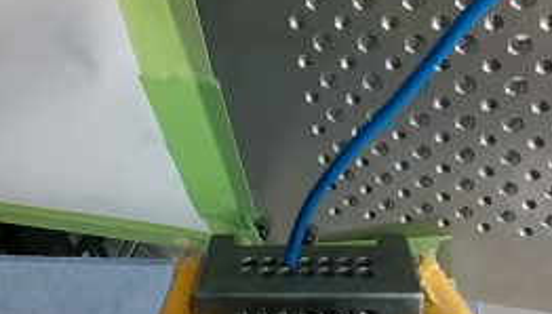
Input: How far is point <357, 49> from where the picture was taken, in inches?
Output: Roughly 10.8 in.
Input: For point <390, 211> and point <529, 76>, how much farther from the camera is the first, in inches?
Output: 3.3 in, approximately.
Input: Could you check which is nearer to the camera, point <485, 91> or point <74, 123>?
Output: The nearer one is point <485, 91>.
Input: What distance is there between the green tape at pixel <186, 97> and point <529, 76>, in inches?
Output: Approximately 6.5 in.
Input: Range to the green tape at pixel <186, 97>, in inches?
Output: 12.9 in from the camera.
Input: Point <100, 62> is how far from the camera, in inches?
Output: It's roughly 13.1 in from the lens.
Input: Next, the distance between point <74, 123> and point <76, 306>. Answer in inches.
Output: Close to 6.5 in.
